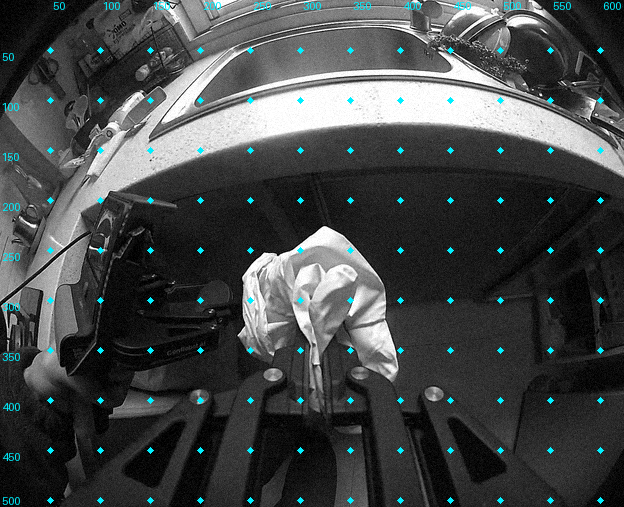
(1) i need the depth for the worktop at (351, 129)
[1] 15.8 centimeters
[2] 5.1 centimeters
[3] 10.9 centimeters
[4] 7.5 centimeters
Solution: [1] 15.8 centimeters
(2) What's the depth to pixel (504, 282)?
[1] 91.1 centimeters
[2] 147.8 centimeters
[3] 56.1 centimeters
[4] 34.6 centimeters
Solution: [3] 56.1 centimeters
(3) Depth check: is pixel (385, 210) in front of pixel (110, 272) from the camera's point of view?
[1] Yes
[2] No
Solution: [2] No
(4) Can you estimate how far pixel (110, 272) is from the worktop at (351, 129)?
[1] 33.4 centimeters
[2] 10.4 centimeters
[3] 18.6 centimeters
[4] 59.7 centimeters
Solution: [3] 18.6 centimeters
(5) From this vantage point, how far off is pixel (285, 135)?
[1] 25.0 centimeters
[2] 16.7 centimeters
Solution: [2] 16.7 centimeters
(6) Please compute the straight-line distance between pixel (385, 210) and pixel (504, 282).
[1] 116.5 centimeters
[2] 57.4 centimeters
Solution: [2] 57.4 centimeters
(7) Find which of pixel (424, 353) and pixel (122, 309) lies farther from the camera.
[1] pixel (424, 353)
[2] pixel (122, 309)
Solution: [1] pixel (424, 353)
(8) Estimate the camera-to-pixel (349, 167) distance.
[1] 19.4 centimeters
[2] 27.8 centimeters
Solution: [1] 19.4 centimeters
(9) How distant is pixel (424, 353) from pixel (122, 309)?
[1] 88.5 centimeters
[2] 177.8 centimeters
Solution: [1] 88.5 centimeters
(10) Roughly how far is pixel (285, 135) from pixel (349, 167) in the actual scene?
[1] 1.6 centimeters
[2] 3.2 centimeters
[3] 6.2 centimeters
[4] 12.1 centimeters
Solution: [3] 6.2 centimeters
